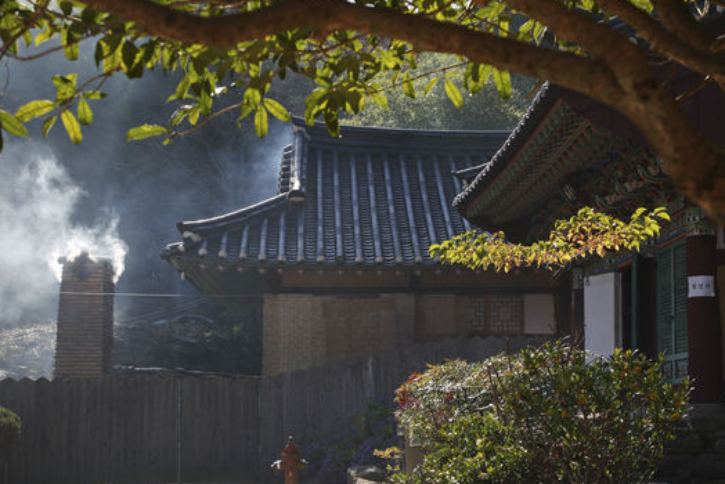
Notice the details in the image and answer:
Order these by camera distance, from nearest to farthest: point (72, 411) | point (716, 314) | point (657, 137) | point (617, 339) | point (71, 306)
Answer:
point (657, 137)
point (716, 314)
point (617, 339)
point (72, 411)
point (71, 306)

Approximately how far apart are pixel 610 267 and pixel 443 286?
576 cm

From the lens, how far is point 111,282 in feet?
66.5

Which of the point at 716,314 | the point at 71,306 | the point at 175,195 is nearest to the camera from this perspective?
the point at 716,314

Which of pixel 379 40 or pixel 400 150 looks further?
pixel 400 150

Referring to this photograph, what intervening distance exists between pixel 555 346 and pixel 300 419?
9894mm

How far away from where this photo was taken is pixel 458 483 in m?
5.92

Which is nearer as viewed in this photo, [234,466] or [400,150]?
[234,466]

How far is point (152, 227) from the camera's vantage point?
36.5 m

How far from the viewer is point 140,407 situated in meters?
15.6

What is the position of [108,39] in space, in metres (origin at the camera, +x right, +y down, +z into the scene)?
(-0.96, -0.77, 3.50)

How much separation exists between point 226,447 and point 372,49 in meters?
12.3

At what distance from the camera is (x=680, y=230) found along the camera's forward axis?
9230 mm

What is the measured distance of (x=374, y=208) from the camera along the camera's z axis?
18879 mm

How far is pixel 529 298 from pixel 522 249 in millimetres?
9140

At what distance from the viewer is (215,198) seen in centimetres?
3665

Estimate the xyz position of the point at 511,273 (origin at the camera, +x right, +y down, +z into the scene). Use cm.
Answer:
(280, 59, 1719)

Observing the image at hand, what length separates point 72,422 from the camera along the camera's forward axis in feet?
50.3

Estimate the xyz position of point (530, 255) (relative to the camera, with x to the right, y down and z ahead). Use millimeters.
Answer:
(1577, 123, 8576)

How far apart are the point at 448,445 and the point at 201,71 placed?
3.79 meters

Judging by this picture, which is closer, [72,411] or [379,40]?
[379,40]

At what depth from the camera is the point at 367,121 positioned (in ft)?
122

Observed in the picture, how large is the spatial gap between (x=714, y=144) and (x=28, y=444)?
1459cm
